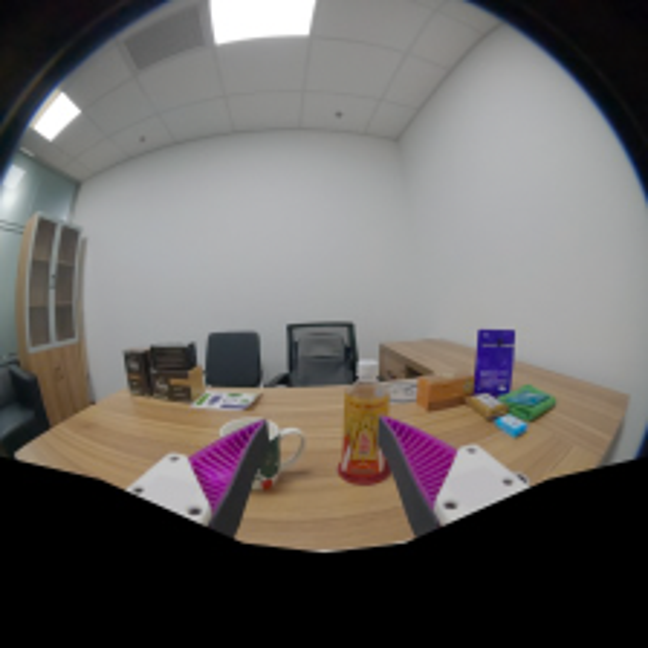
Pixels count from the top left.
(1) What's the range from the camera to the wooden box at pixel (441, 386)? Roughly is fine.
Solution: Relative to the camera, the wooden box at pixel (441, 386) sits at a depth of 0.6m.
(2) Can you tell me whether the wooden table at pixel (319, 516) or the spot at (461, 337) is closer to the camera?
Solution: Looking at the wooden table at pixel (319, 516) and the spot at (461, 337), what sits nearer the lens is the wooden table at pixel (319, 516).
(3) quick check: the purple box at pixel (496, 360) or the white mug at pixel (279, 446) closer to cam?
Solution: Comparing the purple box at pixel (496, 360) and the white mug at pixel (279, 446), the smaller distance from the camera belongs to the white mug.
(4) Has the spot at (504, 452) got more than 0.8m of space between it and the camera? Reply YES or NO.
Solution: NO.
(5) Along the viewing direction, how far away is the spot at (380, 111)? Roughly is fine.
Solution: The spot at (380, 111) is at a depth of 1.5m.
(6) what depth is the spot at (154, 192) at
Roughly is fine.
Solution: From where the picture was taken, the spot at (154, 192) is about 1.6m away.
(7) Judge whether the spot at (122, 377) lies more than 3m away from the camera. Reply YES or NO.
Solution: NO.
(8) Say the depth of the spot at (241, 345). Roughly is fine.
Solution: Measured from the camera, the spot at (241, 345) is 1.6m away.
